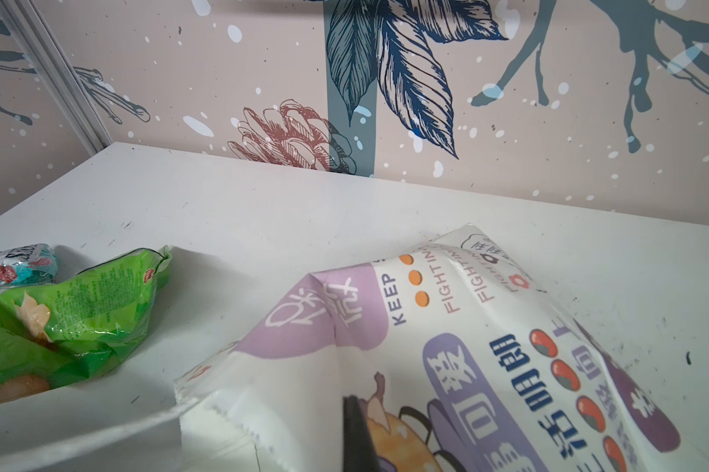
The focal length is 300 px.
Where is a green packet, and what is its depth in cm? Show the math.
Position in the image: (47, 337)
Opposite edges: (33, 285), (62, 386)
Span in the image = sqrt((62 - 33)^2 + (386 - 285)^2) = 105 px
Real span ≈ 9.6 cm
Depth = focal length * real span / span in the image = 300 * 9.6 / 105 = 27.4 cm
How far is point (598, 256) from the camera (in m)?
0.404
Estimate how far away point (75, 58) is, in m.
0.572
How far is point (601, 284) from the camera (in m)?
0.373
